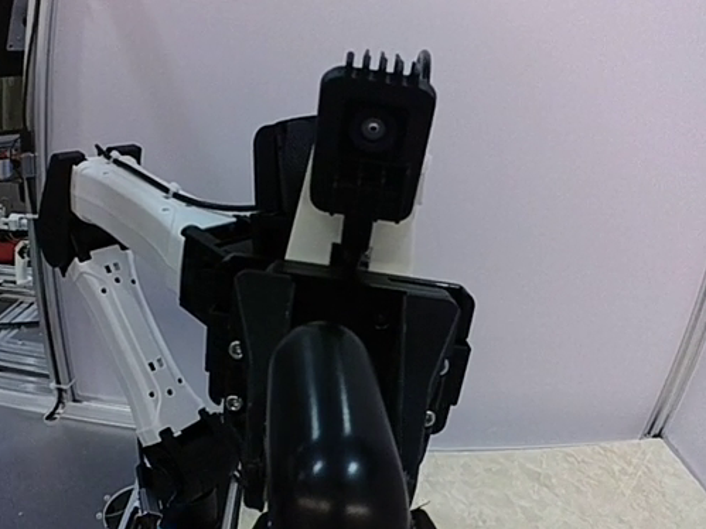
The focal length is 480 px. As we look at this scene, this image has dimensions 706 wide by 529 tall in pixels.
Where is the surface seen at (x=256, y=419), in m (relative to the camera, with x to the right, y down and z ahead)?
(-0.024, 0.039, 0.115)

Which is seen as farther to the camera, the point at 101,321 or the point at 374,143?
the point at 101,321

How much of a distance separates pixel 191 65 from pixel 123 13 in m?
0.116

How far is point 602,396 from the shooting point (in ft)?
2.351

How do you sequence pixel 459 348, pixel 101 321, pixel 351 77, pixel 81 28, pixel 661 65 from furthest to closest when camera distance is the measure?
pixel 661 65 > pixel 81 28 > pixel 101 321 > pixel 459 348 > pixel 351 77

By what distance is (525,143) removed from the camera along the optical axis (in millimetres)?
572

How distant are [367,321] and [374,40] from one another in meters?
0.451

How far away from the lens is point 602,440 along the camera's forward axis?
74.9 cm

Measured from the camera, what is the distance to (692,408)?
26.43 inches

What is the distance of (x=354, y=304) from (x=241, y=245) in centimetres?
14.2

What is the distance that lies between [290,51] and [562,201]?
39.4 centimetres

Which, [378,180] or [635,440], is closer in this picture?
[378,180]

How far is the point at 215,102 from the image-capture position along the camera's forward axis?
1.748 feet

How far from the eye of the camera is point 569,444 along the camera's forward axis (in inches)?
29.25

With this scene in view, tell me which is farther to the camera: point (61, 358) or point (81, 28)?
point (61, 358)

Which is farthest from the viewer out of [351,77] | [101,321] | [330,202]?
[101,321]

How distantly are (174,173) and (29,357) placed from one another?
491 mm

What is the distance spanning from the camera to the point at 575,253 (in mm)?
629

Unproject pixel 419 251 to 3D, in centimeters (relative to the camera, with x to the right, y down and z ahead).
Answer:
(8.4, -1.7, 60.9)

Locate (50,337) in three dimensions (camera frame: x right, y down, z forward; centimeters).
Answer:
(-43.5, 10.2, 59.4)

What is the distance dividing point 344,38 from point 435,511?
57.8 centimetres

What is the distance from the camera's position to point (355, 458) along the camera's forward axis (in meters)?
0.069

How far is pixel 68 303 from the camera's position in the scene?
597mm
